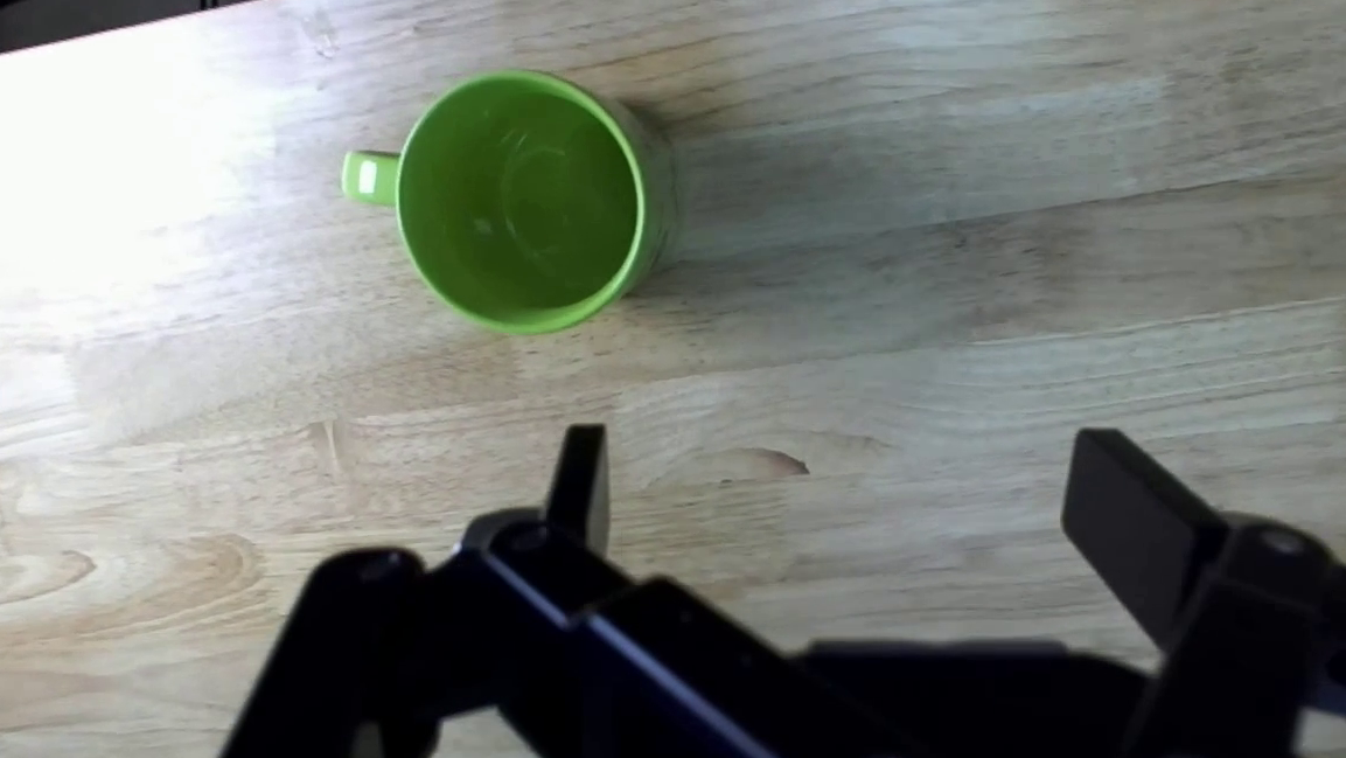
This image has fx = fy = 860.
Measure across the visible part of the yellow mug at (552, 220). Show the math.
Actual size ~ 8.7 cm
Edge pixels: (441, 98), (621, 296)
Size in the image = sqrt((621 - 441)**2 + (296 - 98)**2) = 268 px
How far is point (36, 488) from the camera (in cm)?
44.1
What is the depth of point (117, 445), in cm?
42.9
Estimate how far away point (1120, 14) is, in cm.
32.9
